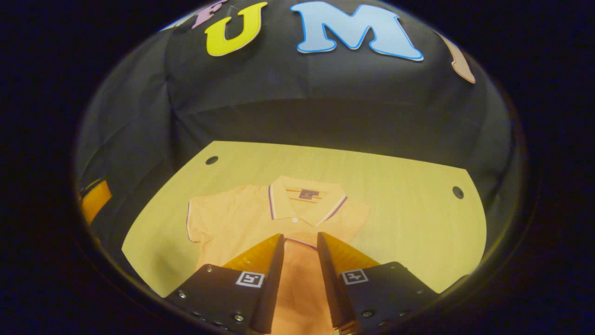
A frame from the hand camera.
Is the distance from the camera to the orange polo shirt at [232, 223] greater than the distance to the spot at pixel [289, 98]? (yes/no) No
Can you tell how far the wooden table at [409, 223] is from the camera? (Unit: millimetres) 231
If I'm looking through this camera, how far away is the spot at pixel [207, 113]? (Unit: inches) 20.5
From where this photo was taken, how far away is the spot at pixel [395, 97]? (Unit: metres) 0.297
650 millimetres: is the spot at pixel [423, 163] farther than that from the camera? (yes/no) No
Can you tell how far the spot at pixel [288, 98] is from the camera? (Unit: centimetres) 41.8
